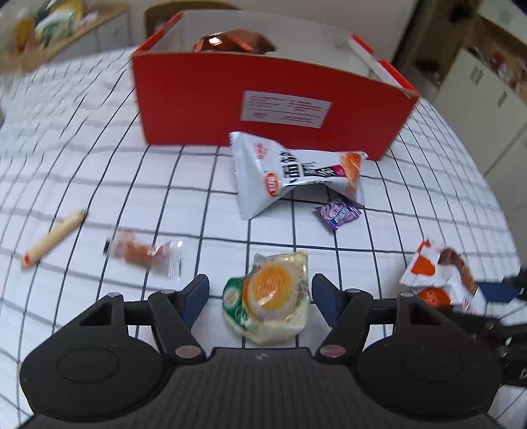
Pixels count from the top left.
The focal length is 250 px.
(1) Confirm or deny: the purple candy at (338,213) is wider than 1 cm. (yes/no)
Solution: yes
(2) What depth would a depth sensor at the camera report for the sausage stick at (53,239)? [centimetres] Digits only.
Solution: 16.0
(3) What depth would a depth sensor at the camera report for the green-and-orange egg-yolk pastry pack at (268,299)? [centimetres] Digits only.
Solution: 13.4
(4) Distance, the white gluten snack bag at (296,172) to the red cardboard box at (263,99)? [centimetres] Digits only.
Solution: 7.4
